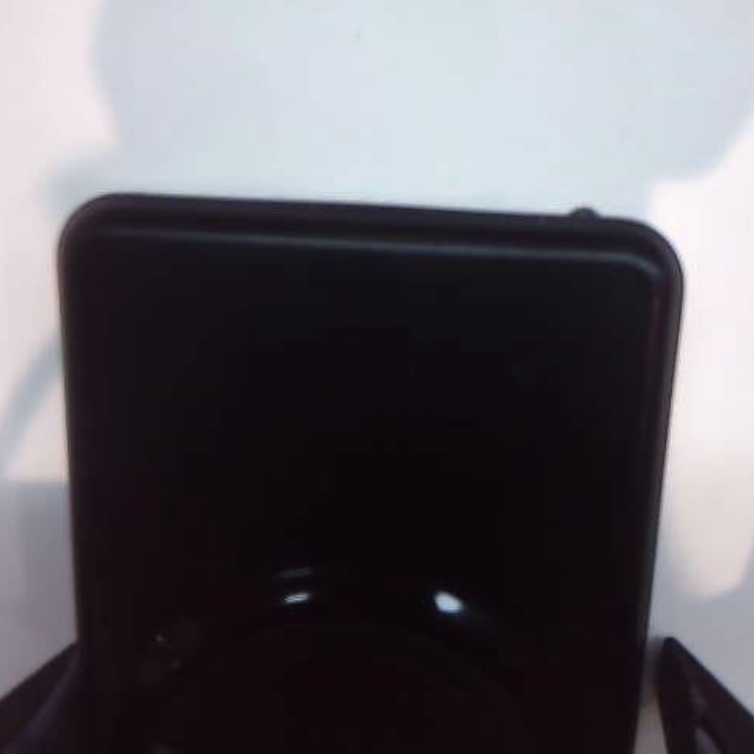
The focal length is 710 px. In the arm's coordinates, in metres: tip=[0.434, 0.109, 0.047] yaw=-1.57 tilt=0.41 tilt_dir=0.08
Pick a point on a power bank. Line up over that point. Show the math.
Power bank: at (365, 473)
Where the gripper would land: (377, 652)
Offset right in the image ≈ 0.000 m
Offset up in the image ≈ 0.027 m
Image right, in the arm's axes = (cos(yaw), sin(yaw)) = (cos(-1.57), sin(-1.57)) = (0.001, -1.000)
Image up, in the arm's axes = (-sin(yaw), cos(yaw)) = (1.000, 0.001)
Move = offset right × image right + offset up × image up = 0.000 × (0.001, -1.000) + 0.027 × (1.000, 0.001) = (0.027, 0.000) m
New position = tip + move = (0.434, 0.109) + (0.027, 0.000) = (0.461, 0.109) m
Length of the move = √(0.027² + 0.000²) = 0.027 m
Lined up before the move (within 0.02 m)? 0.027 ≥ 0.02, so no
